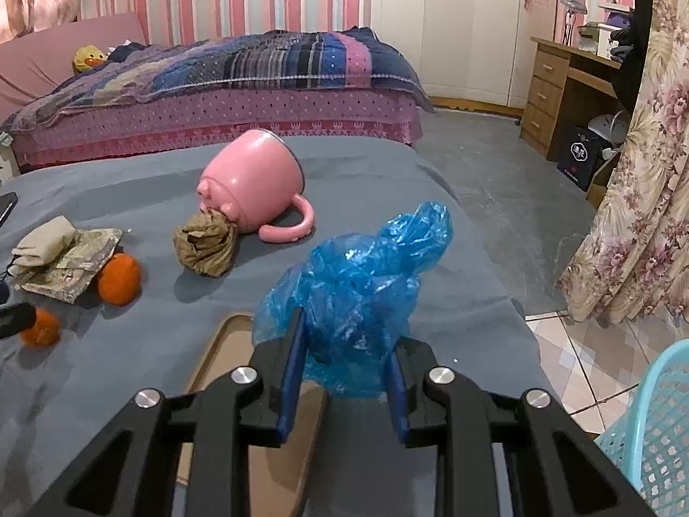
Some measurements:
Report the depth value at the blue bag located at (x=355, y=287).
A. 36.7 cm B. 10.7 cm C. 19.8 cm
B
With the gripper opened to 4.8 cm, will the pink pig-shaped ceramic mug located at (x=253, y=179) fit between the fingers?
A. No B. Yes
A
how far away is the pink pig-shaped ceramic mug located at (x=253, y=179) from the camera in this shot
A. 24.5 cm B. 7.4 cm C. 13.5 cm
A
